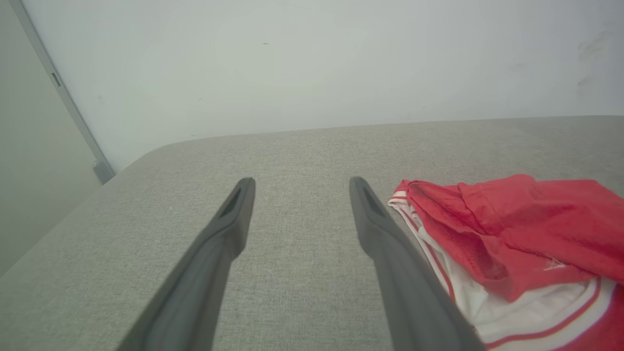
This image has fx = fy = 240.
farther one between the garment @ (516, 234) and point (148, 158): point (148, 158)
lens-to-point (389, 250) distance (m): 0.070
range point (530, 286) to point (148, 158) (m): 0.581
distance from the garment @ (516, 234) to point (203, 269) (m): 0.251
